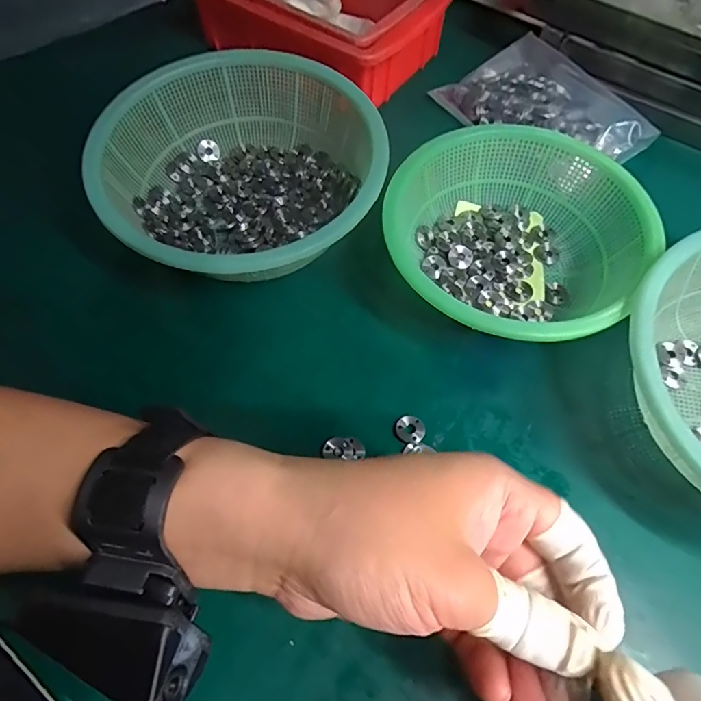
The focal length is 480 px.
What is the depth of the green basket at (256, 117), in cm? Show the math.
Edges: (81, 162), (389, 162)
Actual span: about 21.2 cm
Span in the image = 389 - 81 = 308 px
Distance from the camera = focal length * actual span / span in the image = 480 * 21.2 / 308 = 33.0 cm
